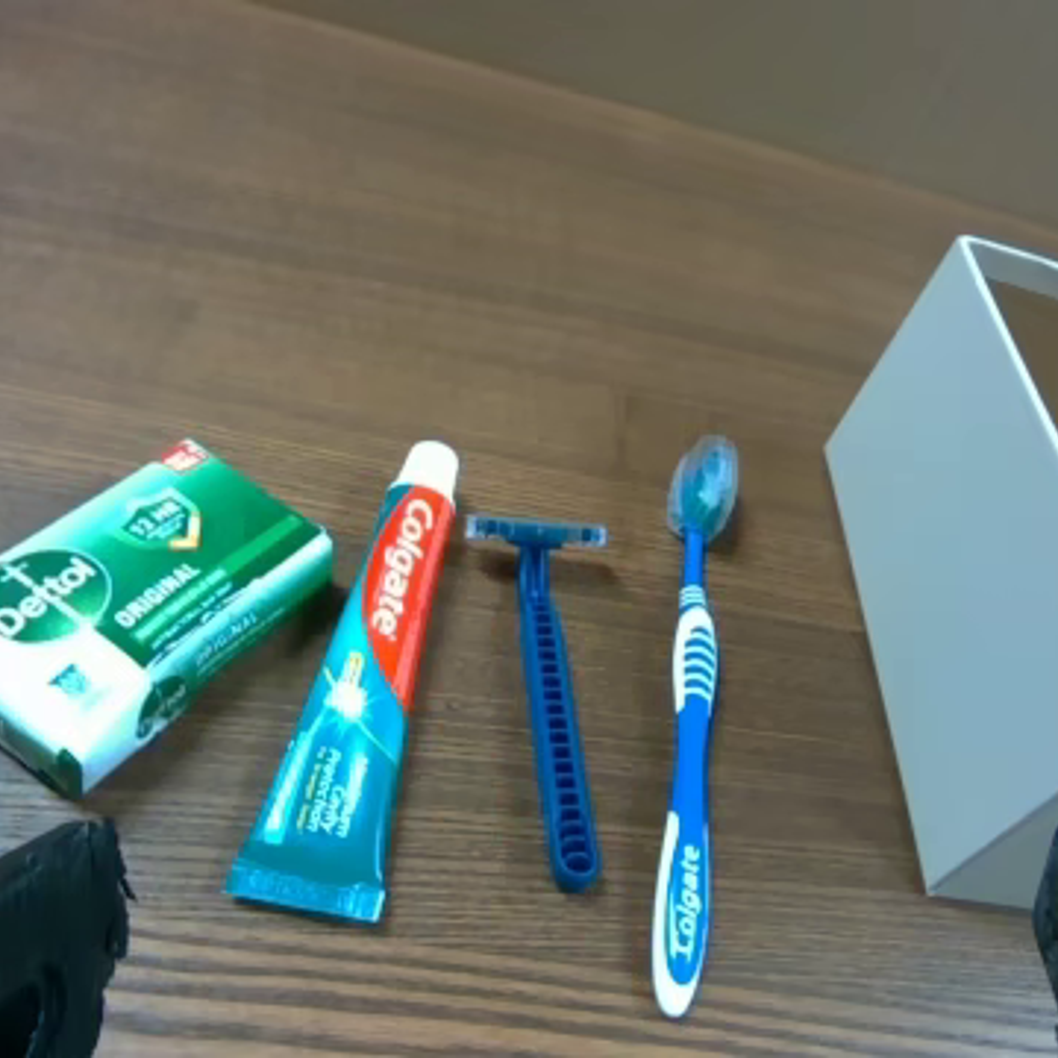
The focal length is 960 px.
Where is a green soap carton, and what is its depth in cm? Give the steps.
Location: (66, 645)
Edges: (53, 523), (190, 692)
Size in pixels = sqrt((190 - 53)**2 + (692 - 523)**2) = 218 px
Real size ~ 5.3 cm
Distance = focal length * real size / size in pixels = 960 * 5.3 / 218 = 23.3 cm
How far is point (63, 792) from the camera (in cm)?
21.9
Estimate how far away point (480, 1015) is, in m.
0.21
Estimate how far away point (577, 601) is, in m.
0.30
